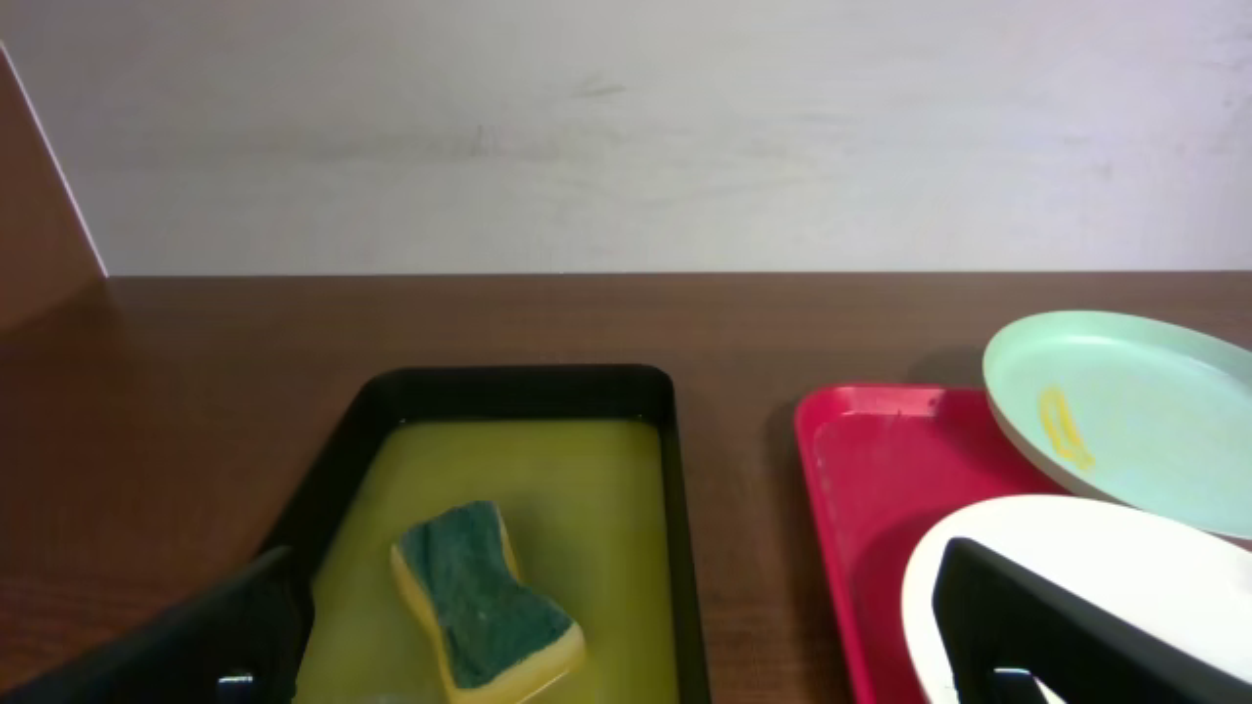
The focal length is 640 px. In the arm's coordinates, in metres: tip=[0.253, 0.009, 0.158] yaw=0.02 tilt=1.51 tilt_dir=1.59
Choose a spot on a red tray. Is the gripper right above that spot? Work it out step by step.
Red tray: pixel (906, 450)
Where the gripper would land: below the image
Offset right in the image ≈ 0.165 m
Offset up in the image ≈ 0.234 m
Image right, in the arm's axes = (cos(yaw), sin(yaw)) = (cos(0.02), sin(0.02)) = (1.000, 0.020)
Image up, in the arm's axes = (-sin(yaw), cos(yaw)) = (-0.020, 1.000)
Move = offset right * image right + offset up * image up = 0.165 * (1.000, 0.020) + 0.234 * (-0.020, 1.000) = (0.160, 0.237) m
New position = tip + move = (0.253, 0.009) + (0.160, 0.237) = (0.413, 0.246) m
Distance to move = sqrt(0.160^2 + 0.237^2) = 0.286 m
Lined up (within 0.02 m)? 0.286 >= 0.02, so no
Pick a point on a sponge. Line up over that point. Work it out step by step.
Sponge: pixel (505, 638)
Where the gripper would land: below the image
Offset right in the image ≈ -0.049 m
Offset up in the image ≈ 0.092 m
Image right, in the arm's axes = (cos(yaw), sin(yaw)) = (cos(0.02), sin(0.02)) = (1.000, 0.020)
Image up, in the arm's axes = (-sin(yaw), cos(yaw)) = (-0.020, 1.000)
Move = offset right * image right + offset up * image up = -0.049 * (1.000, 0.020) + 0.092 * (-0.020, 1.000) = (-0.051, 0.091) m
New position = tip + move = (0.253, 0.009) + (-0.051, 0.091) = (0.202, 0.100) m
Distance to move = sqrt((-0.051)^2 + 0.091^2) = 0.104 m
Lined up already (within 0.02 m)? 0.104 >= 0.02, so no
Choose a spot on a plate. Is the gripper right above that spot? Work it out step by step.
Plate: pixel (1119, 390)
Where the gripper would land: below the image
Offset right in the image ≈ 0.312 m
Offset up in the image ≈ 0.271 m
Image right, in the arm's axes = (cos(yaw), sin(yaw)) = (cos(0.02), sin(0.02)) = (1.000, 0.020)
Image up, in the arm's axes = (-sin(yaw), cos(yaw)) = (-0.020, 1.000)
Move = offset right * image right + offset up * image up = 0.312 * (1.000, 0.020) + 0.271 * (-0.020, 1.000) = (0.307, 0.277) m
New position = tip + move = (0.253, 0.009) + (0.307, 0.277) = (0.560, 0.286) m
Distance to move = sqrt(0.307^2 + 0.277^2) = 0.413 m
Lined up (within 0.02 m)? 0.413 >= 0.02, so no
